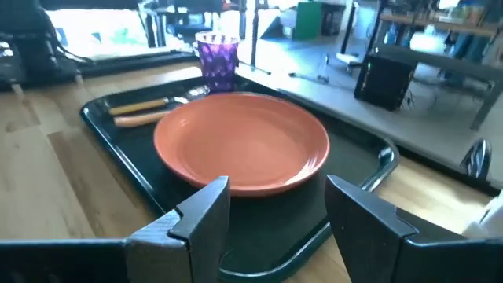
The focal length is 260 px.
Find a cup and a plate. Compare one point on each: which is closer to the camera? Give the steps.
Cup: pixel (217, 44), depth ≈ 51.8 cm
Plate: pixel (244, 136), depth ≈ 42.0 cm
Comparison: 42.0 < 51.8
Answer: plate
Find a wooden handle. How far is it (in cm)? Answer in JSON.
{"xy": [119, 110], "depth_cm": 45.9}
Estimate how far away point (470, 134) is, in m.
2.395
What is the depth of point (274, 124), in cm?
44.4
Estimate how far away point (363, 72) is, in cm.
277.6
